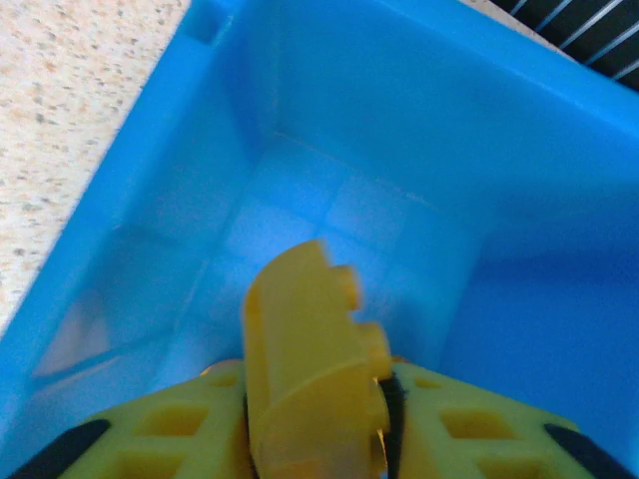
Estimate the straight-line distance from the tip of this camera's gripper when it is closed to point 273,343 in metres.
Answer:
0.03

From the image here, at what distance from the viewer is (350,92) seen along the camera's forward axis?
13.9 cm

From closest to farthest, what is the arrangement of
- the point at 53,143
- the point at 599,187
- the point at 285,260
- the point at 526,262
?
the point at 285,260, the point at 599,187, the point at 526,262, the point at 53,143

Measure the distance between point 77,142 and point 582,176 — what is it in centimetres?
22.0

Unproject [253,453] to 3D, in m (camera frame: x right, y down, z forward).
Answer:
(-0.011, 0.034, 0.061)

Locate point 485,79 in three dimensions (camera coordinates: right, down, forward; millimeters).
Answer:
(46, -44, 106)

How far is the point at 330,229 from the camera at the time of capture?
0.20 metres

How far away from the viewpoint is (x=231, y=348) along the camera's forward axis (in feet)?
0.61

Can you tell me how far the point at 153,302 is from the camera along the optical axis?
137 mm

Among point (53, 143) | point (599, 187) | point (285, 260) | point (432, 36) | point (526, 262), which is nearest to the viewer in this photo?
point (285, 260)

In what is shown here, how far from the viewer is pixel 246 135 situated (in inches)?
5.94

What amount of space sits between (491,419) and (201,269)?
0.486 feet

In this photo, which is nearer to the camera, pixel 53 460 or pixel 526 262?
pixel 53 460

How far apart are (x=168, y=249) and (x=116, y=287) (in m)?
0.03

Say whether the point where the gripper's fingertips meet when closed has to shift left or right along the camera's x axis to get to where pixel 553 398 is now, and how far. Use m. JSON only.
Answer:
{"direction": "right", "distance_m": 0.079}

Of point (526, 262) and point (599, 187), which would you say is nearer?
point (599, 187)

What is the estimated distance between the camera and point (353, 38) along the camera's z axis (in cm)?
11.2

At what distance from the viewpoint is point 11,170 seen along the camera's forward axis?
0.616ft

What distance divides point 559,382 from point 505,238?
7.4 centimetres

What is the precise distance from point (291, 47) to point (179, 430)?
0.11 meters

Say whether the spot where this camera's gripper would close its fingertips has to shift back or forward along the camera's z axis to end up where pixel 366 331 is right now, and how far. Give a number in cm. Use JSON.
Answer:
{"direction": "back", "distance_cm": 2.5}

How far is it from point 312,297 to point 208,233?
107 millimetres

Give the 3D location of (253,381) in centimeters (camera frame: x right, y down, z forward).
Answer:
(-1.1, 2.4, 6.4)

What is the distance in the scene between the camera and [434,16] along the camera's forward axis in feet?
0.32

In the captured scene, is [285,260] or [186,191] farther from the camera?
[186,191]

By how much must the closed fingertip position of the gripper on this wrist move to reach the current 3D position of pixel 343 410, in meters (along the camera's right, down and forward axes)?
(0.003, -0.007, -0.031)

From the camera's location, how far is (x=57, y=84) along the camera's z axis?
195 millimetres
